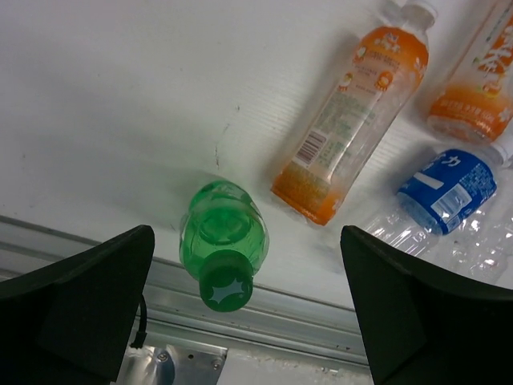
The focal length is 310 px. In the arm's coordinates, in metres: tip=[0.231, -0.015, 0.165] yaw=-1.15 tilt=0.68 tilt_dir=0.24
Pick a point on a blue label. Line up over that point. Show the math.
Blue label: pixel (451, 188)
Spot straight below the gripper: (230, 177)
Gap right in the picture ≈ 0.199 m
Gap up in the picture ≈ -0.007 m
Picture right, in the arm's axes = (cos(yaw), sin(yaw)) = (cos(-1.15), sin(-1.15)) = (0.408, -0.913)
Picture up, in the arm's axes = (-sin(yaw), cos(yaw)) = (0.913, 0.408)
Move = gap right * picture right + gap up * picture up = 0.199 * (0.408, -0.913) + (-0.007) * (0.913, 0.408) = (0.075, -0.185) m
New position = tip + move = (0.231, -0.015) + (0.075, -0.185) = (0.306, -0.200) m
Length of the move = sqrt(0.075^2 + (-0.185)^2) = 0.200 m
Lined up already (within 0.02 m)? 0.200 >= 0.02, so no
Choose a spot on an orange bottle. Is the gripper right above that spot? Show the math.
Orange bottle: pixel (385, 70)
Spot straight below the gripper: (230, 177)
Gap right in the picture ≈ 0.124 m
Gap up in the picture ≈ 0.093 m
Picture right, in the arm's axes = (cos(yaw), sin(yaw)) = (cos(-1.15), sin(-1.15)) = (0.408, -0.913)
Picture up, in the arm's axes = (-sin(yaw), cos(yaw)) = (0.913, 0.408)
Move = gap right * picture right + gap up * picture up = 0.124 * (0.408, -0.913) + 0.093 * (0.913, 0.408) = (0.136, -0.075) m
New position = tip + move = (0.231, -0.015) + (0.136, -0.075) = (0.367, -0.090) m
Length of the move = sqrt(0.136^2 + (-0.075)^2) = 0.155 m
Lined up (within 0.02 m)? 0.155 >= 0.02, so no
